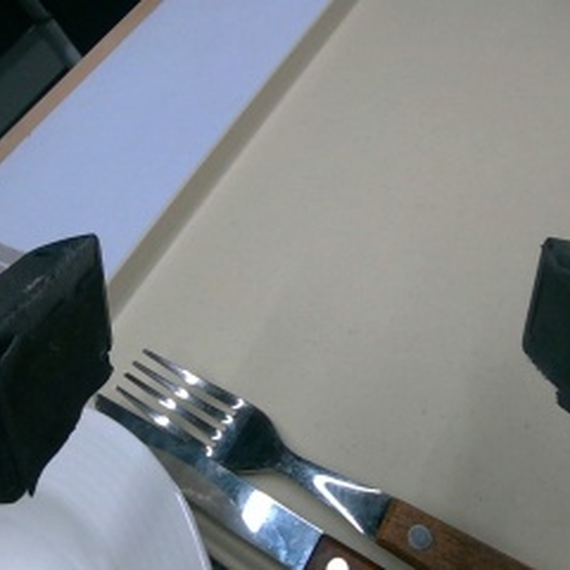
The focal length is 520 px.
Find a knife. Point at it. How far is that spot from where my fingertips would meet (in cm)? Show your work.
Where the fingertips would meet: at (305, 262), depth ~ 10.8 cm
Knife: at (252, 516), depth ~ 15.7 cm
Ahead = object depth - fingertip depth = 15.7 - 10.8 = 4.9 cm
Right of the fingertips ~ -1.4 cm
Down from the fingertips ~ 7.5 cm
Distance = sqrt(ahead**2 + right**2 + down**2) = sqrt(4.9**2 + (-1.4)**2 + 7.5**2) = 9.1 cm
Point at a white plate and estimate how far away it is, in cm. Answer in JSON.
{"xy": [105, 516], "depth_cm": 15.1}
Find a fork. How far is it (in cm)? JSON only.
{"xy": [210, 419], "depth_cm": 18.7}
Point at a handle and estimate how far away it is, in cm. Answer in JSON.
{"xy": [416, 537], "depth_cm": 13.1}
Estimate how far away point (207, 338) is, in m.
0.212
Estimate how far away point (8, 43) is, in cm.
159.0
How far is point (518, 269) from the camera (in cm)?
17.7
